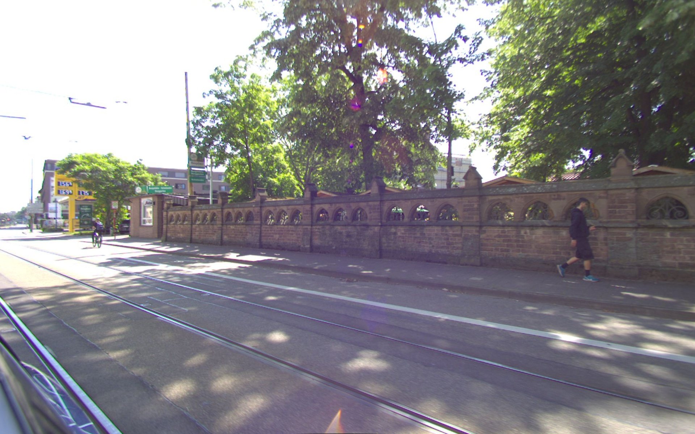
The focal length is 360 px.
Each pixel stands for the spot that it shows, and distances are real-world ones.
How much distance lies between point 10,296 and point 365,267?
28.3ft

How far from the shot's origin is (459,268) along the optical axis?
10555mm

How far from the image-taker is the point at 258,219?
17379mm

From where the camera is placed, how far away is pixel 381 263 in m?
12.2

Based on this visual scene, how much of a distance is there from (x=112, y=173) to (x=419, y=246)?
1480 inches

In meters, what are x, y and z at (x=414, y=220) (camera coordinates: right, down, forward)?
(2.43, 0.16, 12.11)

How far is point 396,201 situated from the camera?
40.3 feet

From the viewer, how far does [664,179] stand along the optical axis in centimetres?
785

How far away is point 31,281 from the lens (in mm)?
9482

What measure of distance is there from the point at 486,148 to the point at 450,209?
23.7 m

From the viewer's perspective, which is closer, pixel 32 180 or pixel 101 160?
pixel 101 160

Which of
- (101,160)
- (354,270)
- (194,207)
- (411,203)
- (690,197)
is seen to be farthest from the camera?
(101,160)

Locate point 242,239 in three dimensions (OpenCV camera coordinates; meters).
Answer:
(-5.08, 1.18, 18.40)

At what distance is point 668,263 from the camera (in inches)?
304

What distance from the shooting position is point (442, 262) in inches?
436

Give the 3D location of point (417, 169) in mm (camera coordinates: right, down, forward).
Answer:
(4143, -2491, 19966)

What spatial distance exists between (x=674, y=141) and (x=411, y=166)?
9761 millimetres

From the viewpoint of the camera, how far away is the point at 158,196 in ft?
91.6

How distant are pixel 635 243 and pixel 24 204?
7175cm

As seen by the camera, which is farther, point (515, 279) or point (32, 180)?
point (32, 180)

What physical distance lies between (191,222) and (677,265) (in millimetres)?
21629

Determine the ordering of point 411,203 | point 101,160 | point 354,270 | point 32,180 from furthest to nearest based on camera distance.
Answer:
point 32,180 > point 101,160 > point 411,203 > point 354,270

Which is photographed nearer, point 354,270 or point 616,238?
point 616,238
